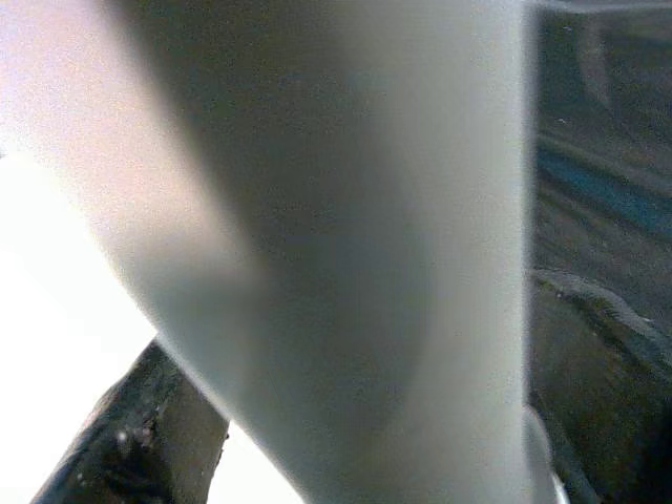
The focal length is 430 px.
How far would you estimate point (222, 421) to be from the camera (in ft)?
0.261

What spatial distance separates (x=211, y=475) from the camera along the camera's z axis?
0.075 m

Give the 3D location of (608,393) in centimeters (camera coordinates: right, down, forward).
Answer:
(4.2, 2.2, 6.5)

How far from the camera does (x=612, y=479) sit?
6.3cm

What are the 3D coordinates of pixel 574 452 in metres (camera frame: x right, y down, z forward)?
(0.040, 0.034, 0.070)

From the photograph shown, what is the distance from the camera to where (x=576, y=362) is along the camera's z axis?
0.228 ft

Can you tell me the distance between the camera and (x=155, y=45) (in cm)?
10.3

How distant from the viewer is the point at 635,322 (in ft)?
0.214

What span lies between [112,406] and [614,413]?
0.241 ft

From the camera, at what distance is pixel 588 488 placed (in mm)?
67

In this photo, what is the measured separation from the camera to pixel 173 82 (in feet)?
0.359

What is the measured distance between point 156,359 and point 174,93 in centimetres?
7.3

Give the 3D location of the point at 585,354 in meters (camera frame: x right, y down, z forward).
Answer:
(0.040, 0.017, 0.068)

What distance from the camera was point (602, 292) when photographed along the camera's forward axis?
2.77 inches
